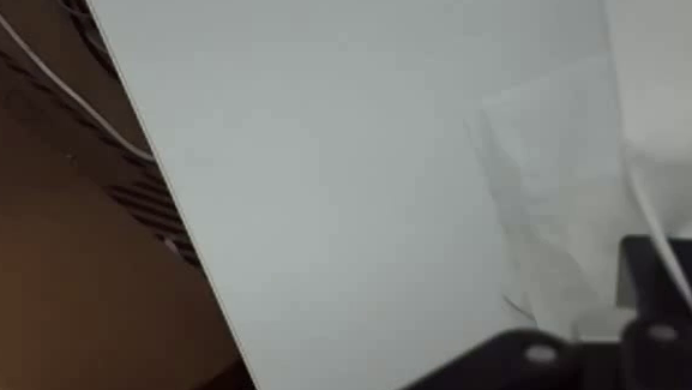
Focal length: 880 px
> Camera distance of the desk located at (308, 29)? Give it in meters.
0.333 m
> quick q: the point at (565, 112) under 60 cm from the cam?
Yes
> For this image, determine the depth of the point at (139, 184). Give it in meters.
1.163 m
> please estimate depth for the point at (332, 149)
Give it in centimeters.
33.7 cm
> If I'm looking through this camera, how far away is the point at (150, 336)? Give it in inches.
34.9 in
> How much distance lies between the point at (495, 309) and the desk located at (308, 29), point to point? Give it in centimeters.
12.4 cm
